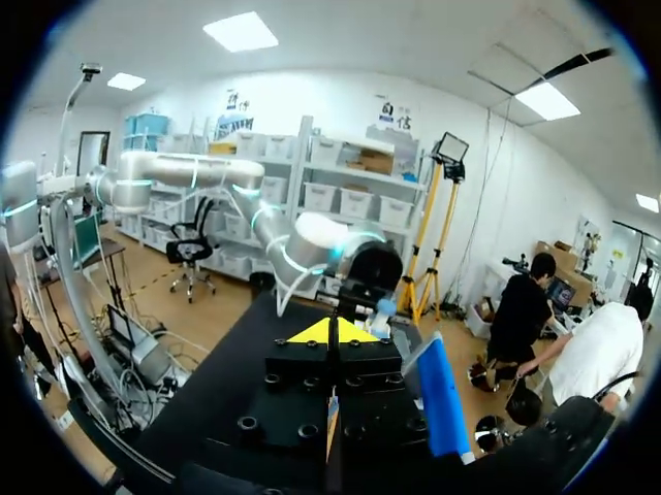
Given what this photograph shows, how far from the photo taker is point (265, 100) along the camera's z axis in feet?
7.179

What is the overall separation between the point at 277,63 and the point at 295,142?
1.318 meters

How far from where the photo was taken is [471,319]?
6.685ft

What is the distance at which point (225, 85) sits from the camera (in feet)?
7.120

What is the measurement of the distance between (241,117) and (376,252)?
283.8 cm

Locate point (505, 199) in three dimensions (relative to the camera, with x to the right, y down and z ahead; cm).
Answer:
(216.2, -52.3, 209.9)

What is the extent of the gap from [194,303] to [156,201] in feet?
5.290

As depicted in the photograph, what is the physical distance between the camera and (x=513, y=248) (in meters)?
2.224

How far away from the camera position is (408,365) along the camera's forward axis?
0.403m

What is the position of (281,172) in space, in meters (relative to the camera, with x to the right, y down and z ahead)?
(-0.583, -0.748, 2.264)

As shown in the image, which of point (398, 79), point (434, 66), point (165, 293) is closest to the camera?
point (434, 66)

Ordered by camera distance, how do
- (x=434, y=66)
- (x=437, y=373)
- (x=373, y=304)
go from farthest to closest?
(x=434, y=66) → (x=437, y=373) → (x=373, y=304)

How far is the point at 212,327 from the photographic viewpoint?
1520 millimetres

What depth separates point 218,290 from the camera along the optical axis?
2044mm

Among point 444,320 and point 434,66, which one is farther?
point 444,320

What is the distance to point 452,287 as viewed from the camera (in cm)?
243.3

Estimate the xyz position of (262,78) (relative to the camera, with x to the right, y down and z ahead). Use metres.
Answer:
(-0.919, -2.078, 2.115)

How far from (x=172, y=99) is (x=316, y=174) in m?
2.987

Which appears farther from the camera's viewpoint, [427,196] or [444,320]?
[444,320]

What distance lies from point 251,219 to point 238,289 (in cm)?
187.1

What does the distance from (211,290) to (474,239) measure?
307.4 cm

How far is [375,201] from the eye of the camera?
6.682ft
